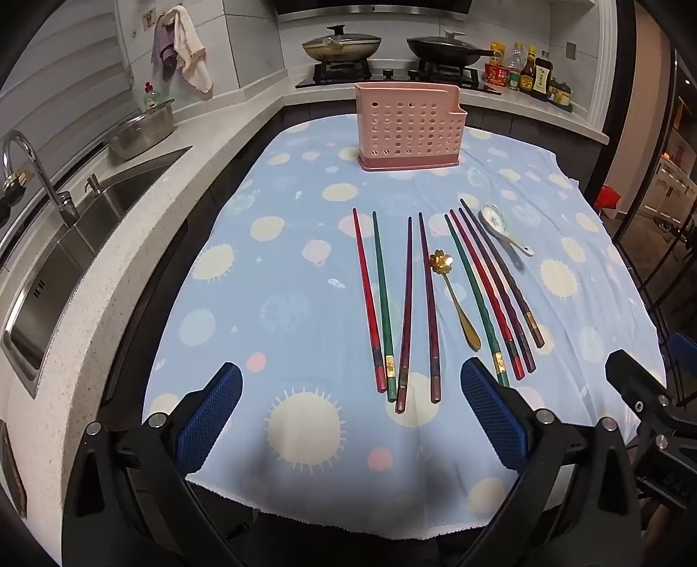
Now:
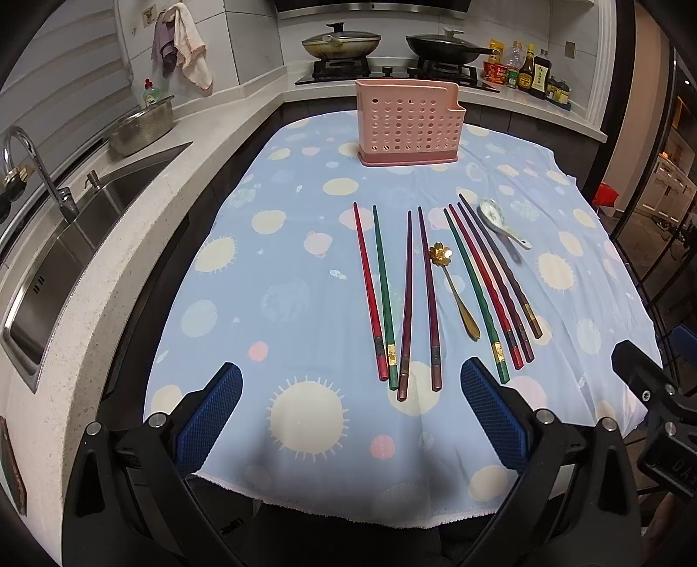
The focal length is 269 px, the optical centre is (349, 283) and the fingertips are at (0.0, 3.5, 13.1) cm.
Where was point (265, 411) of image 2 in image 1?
[263, 421]
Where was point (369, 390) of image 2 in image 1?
[367, 402]
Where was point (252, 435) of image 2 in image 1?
[249, 445]
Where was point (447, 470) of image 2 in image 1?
[445, 483]
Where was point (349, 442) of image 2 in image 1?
[346, 454]
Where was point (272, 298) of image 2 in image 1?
[271, 309]
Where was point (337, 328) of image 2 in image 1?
[336, 339]
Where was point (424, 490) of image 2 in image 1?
[421, 502]
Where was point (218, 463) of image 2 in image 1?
[216, 470]
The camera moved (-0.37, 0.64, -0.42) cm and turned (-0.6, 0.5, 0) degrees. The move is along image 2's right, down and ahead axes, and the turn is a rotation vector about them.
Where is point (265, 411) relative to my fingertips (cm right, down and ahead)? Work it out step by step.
In image 1: (263, 421)
Lens distortion: too large to triangulate
Depth ≈ 20.0 cm
Right of the camera ≈ -7.0 cm
Down from the camera ≈ 10.8 cm
Offset = (right, down, depth) - fingertips = (-7.0, 10.8, 20.0) - (0.0, 3.5, 13.1) = (-7.0, 7.3, 6.9) cm
Would closing now pinch that exact spot? no
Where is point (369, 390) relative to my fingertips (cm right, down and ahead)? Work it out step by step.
In image 1: (367, 402)
Lens distortion: small
Corrected for the turn = (367, 402) rotated by (0.6, -0.5, 0) degrees = (365, 399)
Parallax in y = 399 - 390 = 9 px, too small to triangulate
Depth ≈ 20.8 cm
Right of the camera ≈ 1.7 cm
Down from the camera ≈ 8.8 cm
Offset = (right, down, depth) - fingertips = (1.7, 8.8, 20.8) - (0.0, 3.5, 13.1) = (1.7, 5.3, 7.7) cm
Would closing now pinch that exact spot? no
